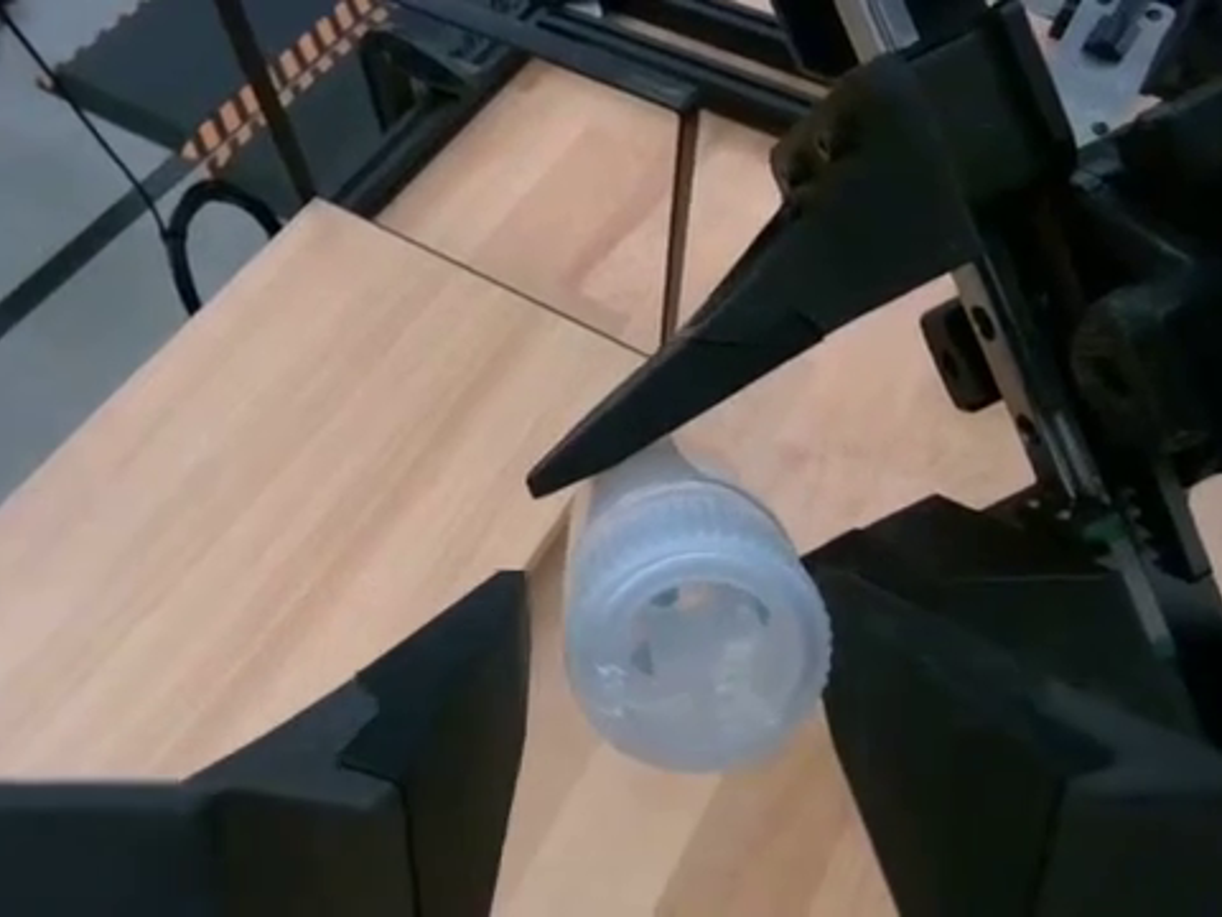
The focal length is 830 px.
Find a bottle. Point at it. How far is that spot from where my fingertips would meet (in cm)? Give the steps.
Where the fingertips would meet: at (668, 610), depth ≈ 11.0 cm
Bottle: at (696, 620), depth ≈ 9.0 cm
Ahead = object depth - fingertip depth = 9.0 - 11.0 = -2.0 cm
Right of the fingertips ≈ 0.1 cm
Down from the fingertips ≈ -0.2 cm
Straight-line distance = sqrt(ahead^2 + right^2 + down^2) = sqrt((-2.0)^2 + 0.1^2 + (-0.2)^2) = 2.0 cm
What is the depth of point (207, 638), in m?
0.297
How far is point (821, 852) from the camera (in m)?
0.299
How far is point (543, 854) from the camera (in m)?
0.301
